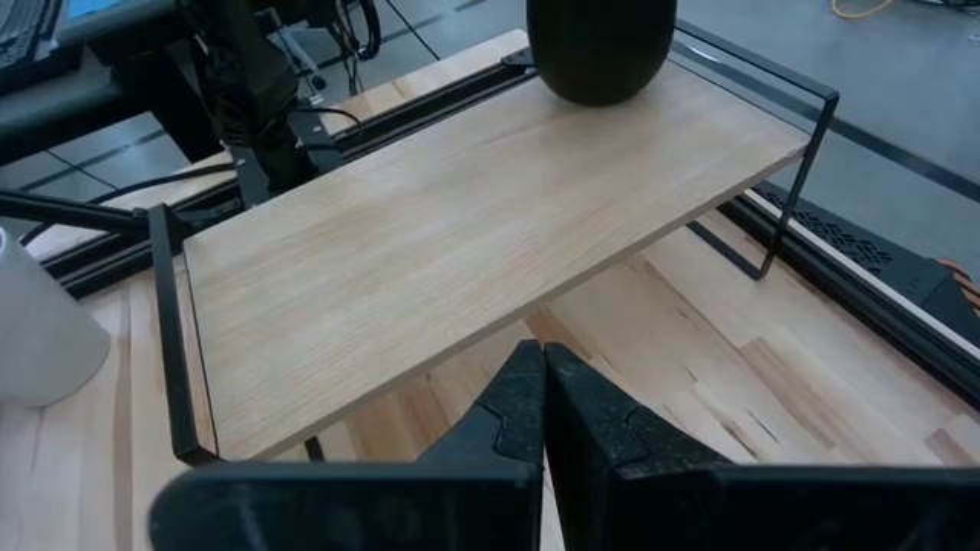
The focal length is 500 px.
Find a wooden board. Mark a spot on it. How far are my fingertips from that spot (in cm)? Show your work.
Where the fingertips would meet: pixel (545, 363), depth ~ 10.9 cm
Wooden board: pixel (362, 276), depth ~ 31.6 cm
Ahead = object depth - fingertip depth = 31.6 - 10.9 = 20.7 cm
Right of the fingertips ~ -9.6 cm
Down from the fingertips ~ -2.0 cm
Total distance = sqrt(ahead**2 + right**2 + down**2) = sqrt(20.7**2 + (-9.6)**2 + (-2.0)**2) = 22.9 cm
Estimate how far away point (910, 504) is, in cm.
3.5
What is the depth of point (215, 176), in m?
0.668
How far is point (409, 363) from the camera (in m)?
0.270
